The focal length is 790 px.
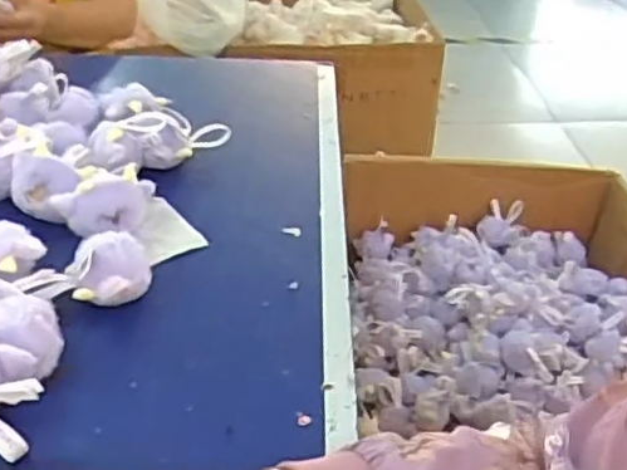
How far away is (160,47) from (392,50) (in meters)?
0.473

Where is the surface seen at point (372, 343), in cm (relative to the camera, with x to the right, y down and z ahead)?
(8.4, 15.5, 111.7)

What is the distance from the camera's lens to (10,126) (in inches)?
25.86

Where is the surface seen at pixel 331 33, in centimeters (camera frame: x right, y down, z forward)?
(4.1, -46.8, 182.6)

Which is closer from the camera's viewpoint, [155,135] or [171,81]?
[155,135]

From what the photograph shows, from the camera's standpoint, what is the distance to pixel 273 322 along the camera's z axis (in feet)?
1.777

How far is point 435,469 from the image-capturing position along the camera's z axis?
1.182 feet

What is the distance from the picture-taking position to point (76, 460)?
17.02 inches

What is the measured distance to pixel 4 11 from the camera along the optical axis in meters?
0.924

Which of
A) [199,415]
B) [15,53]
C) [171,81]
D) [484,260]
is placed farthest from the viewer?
[484,260]

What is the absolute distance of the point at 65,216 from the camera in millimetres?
593

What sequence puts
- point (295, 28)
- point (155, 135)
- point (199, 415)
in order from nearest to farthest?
point (199, 415) → point (155, 135) → point (295, 28)

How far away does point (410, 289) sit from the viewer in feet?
3.840

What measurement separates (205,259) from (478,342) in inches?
22.72

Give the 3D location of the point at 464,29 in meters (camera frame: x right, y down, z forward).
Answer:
(0.469, -0.640, 2.431)

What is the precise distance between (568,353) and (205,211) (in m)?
0.622

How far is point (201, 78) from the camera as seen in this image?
2.802 ft

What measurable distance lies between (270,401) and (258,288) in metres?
0.112

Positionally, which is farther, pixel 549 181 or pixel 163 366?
pixel 549 181

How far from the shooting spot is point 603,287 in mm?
1140

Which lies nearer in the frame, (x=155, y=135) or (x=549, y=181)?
(x=155, y=135)

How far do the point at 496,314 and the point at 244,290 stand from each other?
0.585 m

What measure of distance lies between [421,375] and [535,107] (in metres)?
1.972
